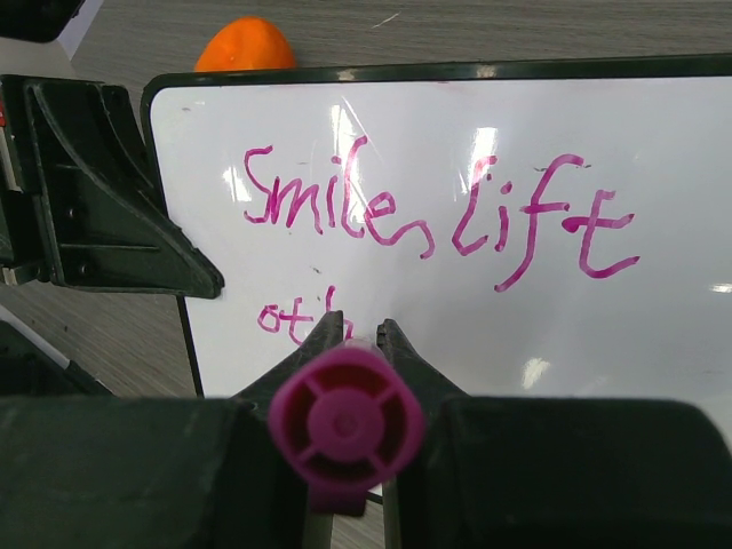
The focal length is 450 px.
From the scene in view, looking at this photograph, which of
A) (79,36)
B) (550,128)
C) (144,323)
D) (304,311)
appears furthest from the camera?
(79,36)

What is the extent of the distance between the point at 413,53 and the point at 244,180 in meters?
0.21

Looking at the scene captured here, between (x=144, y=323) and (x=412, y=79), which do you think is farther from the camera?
(x=144, y=323)

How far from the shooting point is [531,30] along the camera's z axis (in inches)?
12.12

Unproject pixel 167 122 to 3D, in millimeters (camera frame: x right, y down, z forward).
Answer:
(-92, -70, 204)

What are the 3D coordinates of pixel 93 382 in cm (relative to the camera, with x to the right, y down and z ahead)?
(-23.6, 9.3, 38.2)

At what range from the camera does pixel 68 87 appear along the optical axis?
0.685ft

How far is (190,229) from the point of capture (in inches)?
8.80

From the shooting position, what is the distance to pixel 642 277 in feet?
0.47

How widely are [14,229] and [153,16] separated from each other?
1.318 feet

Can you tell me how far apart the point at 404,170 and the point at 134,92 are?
0.44m

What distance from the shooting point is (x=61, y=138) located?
0.20 meters

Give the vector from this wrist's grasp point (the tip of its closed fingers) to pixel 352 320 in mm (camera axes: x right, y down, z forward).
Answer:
(-4, 3, 50)

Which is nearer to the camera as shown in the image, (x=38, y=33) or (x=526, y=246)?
(x=526, y=246)

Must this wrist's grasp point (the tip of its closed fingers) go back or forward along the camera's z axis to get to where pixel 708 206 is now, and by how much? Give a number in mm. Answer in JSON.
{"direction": "back", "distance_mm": 21}

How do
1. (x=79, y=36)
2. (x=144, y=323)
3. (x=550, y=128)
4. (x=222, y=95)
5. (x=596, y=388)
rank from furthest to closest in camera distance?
(x=79, y=36)
(x=144, y=323)
(x=222, y=95)
(x=596, y=388)
(x=550, y=128)

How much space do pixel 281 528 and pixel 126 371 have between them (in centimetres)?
36.7

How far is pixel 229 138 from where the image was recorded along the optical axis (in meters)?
0.19

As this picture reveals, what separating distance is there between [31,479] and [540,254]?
5.90 inches

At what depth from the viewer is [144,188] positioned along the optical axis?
0.748 feet

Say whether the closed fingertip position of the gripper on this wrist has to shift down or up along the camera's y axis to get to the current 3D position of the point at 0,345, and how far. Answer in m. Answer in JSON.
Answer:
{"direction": "down", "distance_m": 0.051}

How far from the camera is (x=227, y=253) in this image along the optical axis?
0.22m

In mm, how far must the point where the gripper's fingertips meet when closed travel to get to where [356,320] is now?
49

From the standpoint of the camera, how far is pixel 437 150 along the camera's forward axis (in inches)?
6.15

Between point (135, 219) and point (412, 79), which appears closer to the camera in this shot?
point (412, 79)

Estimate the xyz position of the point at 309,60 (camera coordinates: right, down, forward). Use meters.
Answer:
(-0.050, -0.185, 0.384)

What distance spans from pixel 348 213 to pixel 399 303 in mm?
42
